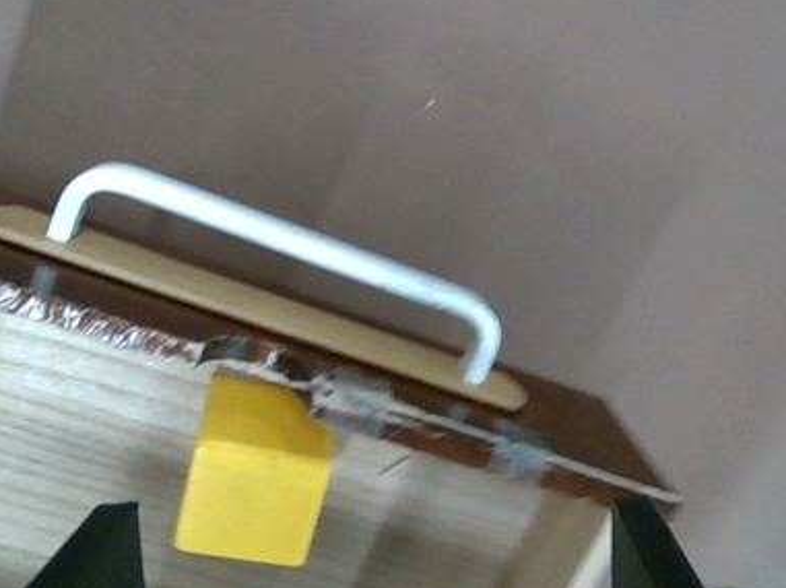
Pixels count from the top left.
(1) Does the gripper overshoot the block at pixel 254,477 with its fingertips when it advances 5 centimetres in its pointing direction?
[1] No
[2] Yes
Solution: 1
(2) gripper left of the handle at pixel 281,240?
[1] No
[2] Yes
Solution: 1
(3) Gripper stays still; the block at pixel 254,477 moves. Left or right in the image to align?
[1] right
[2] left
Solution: 1
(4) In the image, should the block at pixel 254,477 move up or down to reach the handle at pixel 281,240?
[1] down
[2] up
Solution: 2
